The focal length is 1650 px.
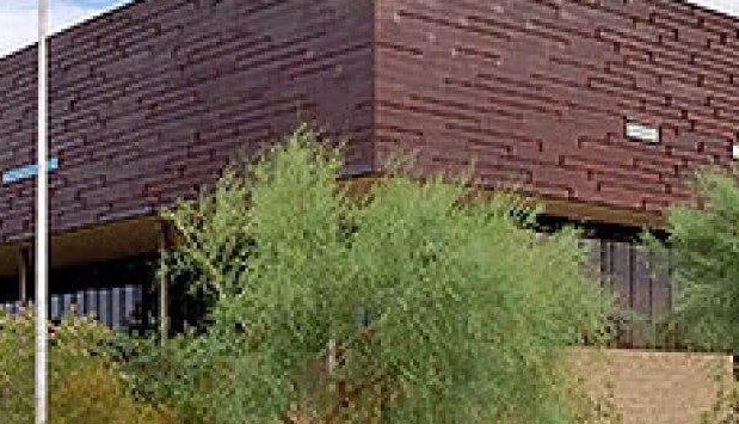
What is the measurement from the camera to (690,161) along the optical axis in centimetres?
4452

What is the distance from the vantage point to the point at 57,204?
47.6 meters

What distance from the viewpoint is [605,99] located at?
137 ft

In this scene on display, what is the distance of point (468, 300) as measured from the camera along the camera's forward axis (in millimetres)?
18093

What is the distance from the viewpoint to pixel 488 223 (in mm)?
19376

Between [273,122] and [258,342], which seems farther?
[273,122]

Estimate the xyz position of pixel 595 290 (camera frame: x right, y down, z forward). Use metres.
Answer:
(3.03, 1.06, 22.25)

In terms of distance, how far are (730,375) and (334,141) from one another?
973cm

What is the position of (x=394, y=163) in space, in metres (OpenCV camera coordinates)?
(0.34, -0.67, 22.78)

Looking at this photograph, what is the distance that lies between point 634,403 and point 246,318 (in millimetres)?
29443

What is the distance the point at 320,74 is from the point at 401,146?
264 cm

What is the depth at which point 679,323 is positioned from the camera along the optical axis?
3372cm

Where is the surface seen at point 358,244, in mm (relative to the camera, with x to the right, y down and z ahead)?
(-121, 362, 18500)

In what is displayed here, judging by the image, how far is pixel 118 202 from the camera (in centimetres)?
4461

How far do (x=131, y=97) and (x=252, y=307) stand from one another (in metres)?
26.1

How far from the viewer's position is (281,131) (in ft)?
125

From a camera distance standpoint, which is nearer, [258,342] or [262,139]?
[258,342]

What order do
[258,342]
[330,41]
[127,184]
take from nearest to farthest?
[258,342]
[330,41]
[127,184]

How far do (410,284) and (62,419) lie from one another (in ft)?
30.5

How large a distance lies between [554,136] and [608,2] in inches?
166

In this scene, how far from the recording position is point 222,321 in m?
19.0

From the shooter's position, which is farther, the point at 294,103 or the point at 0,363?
the point at 294,103

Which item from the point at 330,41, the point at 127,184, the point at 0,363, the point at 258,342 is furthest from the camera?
the point at 127,184
